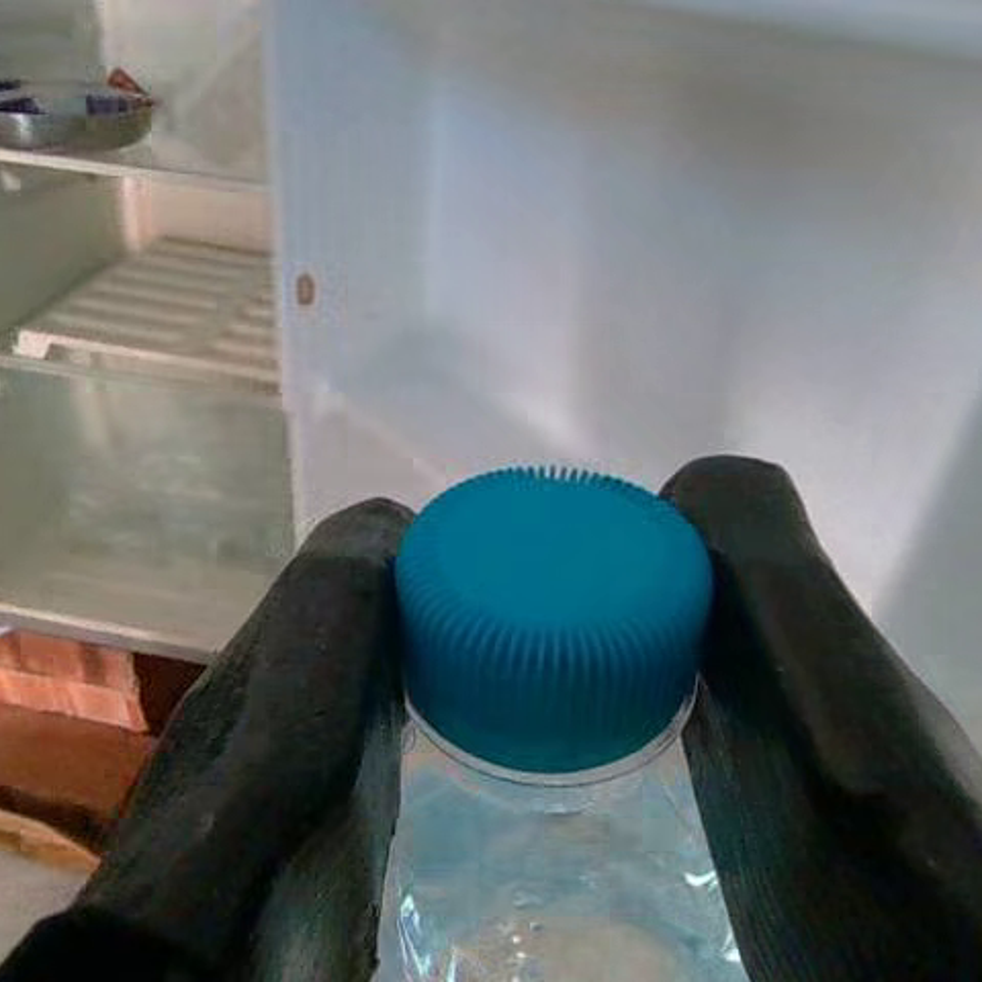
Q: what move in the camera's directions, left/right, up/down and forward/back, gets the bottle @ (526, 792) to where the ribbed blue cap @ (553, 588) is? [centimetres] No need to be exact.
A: right by 0 cm, up by 2 cm, back by 0 cm
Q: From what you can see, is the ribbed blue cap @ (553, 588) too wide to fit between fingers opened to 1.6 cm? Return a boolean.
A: true
